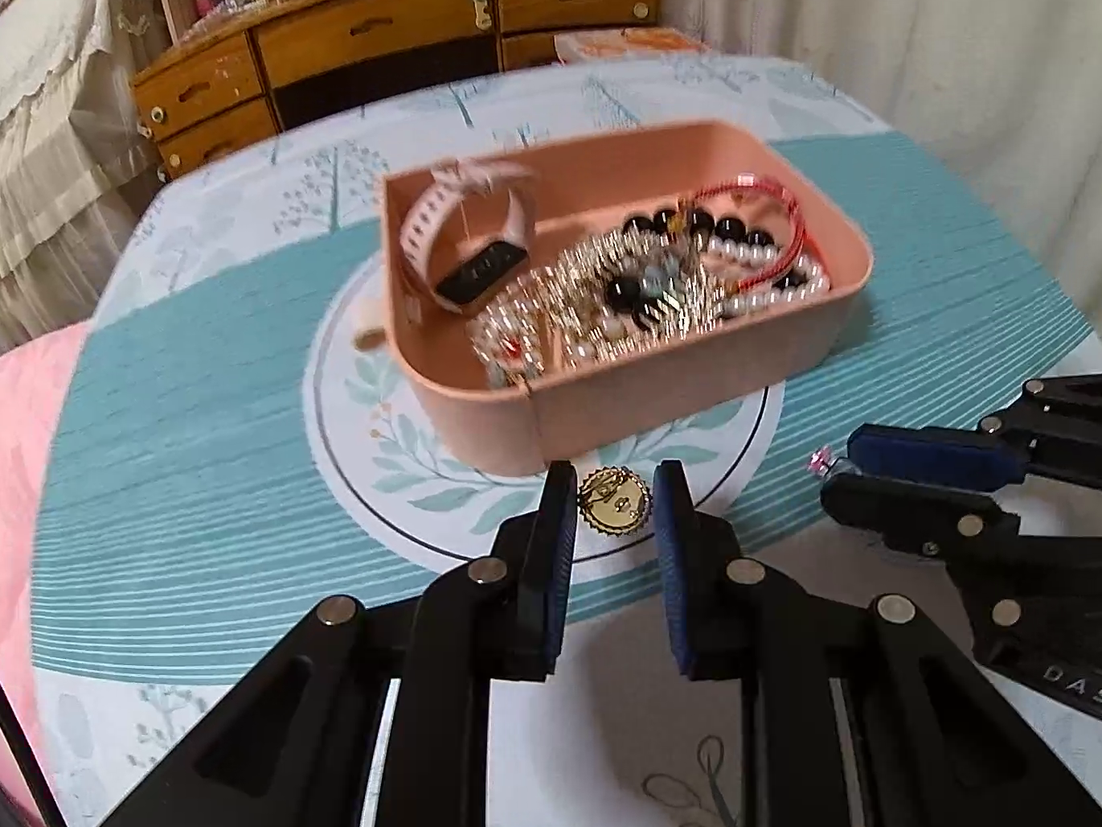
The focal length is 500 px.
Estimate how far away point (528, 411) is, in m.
0.133
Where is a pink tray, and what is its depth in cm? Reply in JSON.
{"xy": [689, 387], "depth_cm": 16.0}
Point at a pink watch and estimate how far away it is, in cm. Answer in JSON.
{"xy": [456, 243], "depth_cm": 23.2}
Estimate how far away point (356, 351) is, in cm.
19.5
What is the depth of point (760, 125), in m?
0.326
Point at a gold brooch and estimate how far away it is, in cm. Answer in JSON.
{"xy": [613, 507], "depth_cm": 12.5}
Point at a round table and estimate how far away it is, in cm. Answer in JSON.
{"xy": [208, 372], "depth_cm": 18.7}
